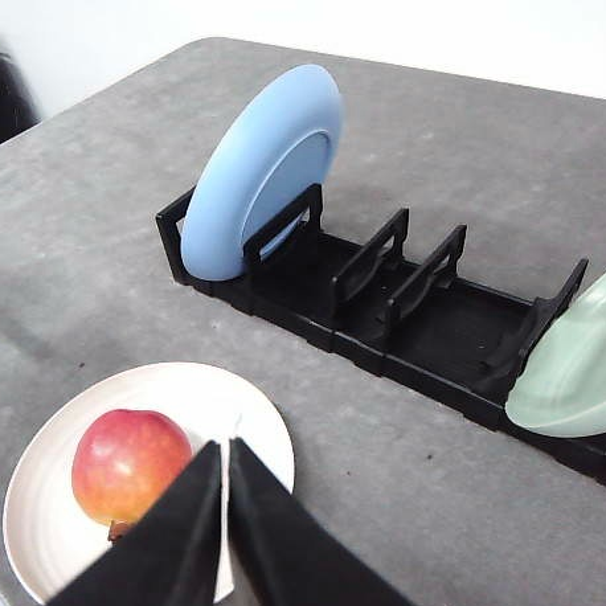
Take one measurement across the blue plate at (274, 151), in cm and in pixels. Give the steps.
Physical span ≈ 18.0 cm
Edge pixels: (183, 259), (335, 86)
Span in the image = √((335 − 183)² + (259 − 86)²) = 230 px
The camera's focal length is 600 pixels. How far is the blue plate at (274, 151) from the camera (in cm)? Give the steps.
Depth = focal length × physical span ÷ span in the image = 600 × 18.0 ÷ 230 = 47.0 cm
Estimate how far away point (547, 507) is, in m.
0.369
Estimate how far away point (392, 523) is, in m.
0.380
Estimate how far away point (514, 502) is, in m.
0.376
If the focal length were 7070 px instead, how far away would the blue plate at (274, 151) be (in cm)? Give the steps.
Depth = focal length × physical span ÷ span in the image = 7070 × 18.0 ÷ 230 = 553.3 cm
